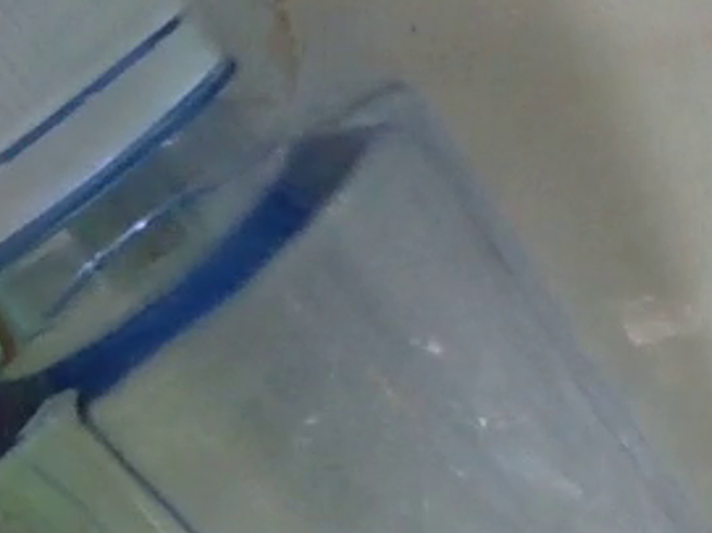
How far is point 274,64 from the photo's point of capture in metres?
0.11

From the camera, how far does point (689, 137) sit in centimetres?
11.4

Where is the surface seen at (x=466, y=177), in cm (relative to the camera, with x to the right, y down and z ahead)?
(1.2, -1.0, 11.4)

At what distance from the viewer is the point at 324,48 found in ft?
0.36

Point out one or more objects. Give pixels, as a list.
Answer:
- clear white-capped bottle [313,452]

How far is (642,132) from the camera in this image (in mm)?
114

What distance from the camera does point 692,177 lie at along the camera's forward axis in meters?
0.12

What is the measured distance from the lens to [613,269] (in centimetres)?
12.1

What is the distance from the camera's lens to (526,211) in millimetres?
118

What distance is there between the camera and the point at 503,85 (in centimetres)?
11.2

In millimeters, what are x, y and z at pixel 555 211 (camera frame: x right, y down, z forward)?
(23, -6, 118)
